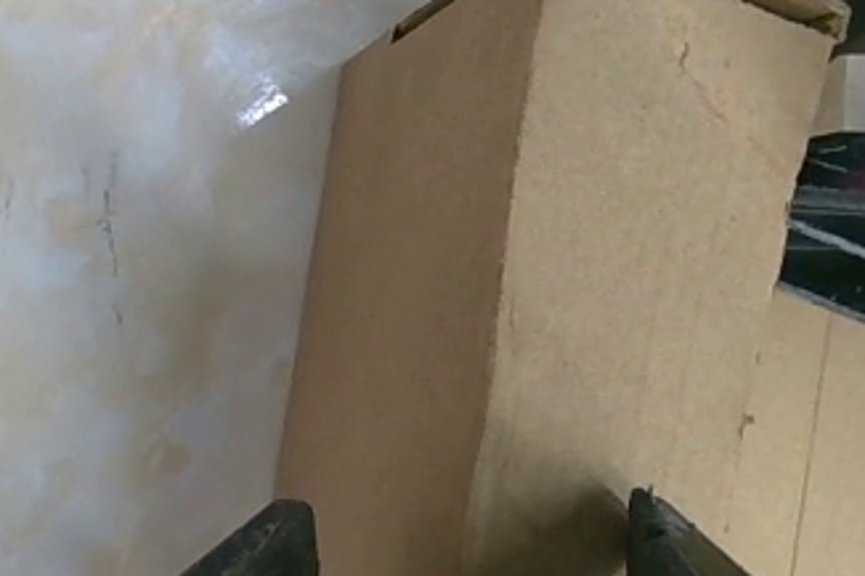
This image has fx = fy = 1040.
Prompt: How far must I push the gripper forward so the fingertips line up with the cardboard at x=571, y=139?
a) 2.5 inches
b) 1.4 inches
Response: b) 1.4 inches

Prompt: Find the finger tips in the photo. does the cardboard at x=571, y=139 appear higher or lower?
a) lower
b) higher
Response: b) higher

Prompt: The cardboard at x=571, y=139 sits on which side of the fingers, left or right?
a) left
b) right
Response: b) right

